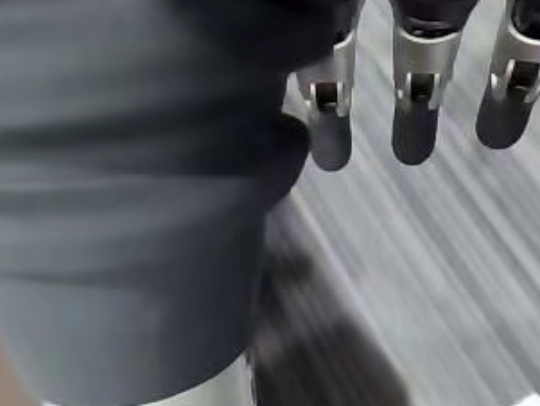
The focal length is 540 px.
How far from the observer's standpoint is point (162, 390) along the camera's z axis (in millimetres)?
71

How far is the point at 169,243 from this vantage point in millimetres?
62

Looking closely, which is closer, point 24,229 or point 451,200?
point 24,229

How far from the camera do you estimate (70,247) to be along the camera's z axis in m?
0.060

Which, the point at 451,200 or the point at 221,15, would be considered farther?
the point at 451,200

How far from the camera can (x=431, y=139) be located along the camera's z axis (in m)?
0.183

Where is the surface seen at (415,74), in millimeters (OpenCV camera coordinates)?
(43, -37, 160)

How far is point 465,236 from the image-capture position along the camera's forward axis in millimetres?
603

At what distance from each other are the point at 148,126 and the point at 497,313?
58.5 cm

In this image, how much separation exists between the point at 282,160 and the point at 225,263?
0.047ft

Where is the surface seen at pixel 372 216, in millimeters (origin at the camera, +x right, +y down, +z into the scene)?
(127, 17, 663)

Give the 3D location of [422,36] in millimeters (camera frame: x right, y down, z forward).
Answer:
(40, -43, 146)

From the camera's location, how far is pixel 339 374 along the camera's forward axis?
626 mm

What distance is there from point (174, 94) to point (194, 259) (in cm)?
1.9

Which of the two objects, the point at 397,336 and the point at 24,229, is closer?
the point at 24,229

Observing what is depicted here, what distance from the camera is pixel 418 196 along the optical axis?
25.25 inches

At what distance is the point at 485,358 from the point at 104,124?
58.6 centimetres

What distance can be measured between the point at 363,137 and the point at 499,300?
0.266 m

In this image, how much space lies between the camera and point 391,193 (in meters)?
0.658

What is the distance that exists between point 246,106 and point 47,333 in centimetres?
3.5

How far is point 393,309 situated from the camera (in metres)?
0.617
